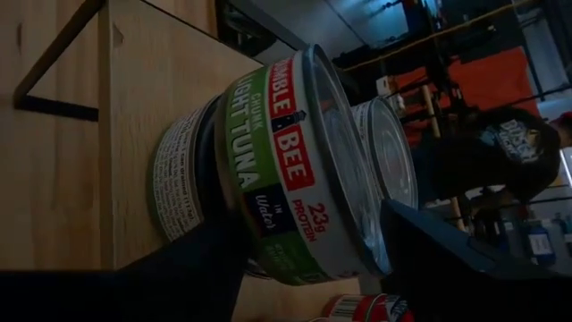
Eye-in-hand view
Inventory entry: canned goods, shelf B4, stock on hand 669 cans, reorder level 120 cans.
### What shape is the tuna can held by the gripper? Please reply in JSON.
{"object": "tuna can", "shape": "short cylinder"}

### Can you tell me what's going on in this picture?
In a dimly lit room, dark gripper fingers are around a can of Bumble Bee chunk light tuna, with other cans close by and a person in a dark shirt in the background.

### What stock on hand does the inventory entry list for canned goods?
669 cans

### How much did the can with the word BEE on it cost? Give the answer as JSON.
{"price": null, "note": "The price can't be told from the photo."}

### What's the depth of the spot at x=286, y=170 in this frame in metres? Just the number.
0.086

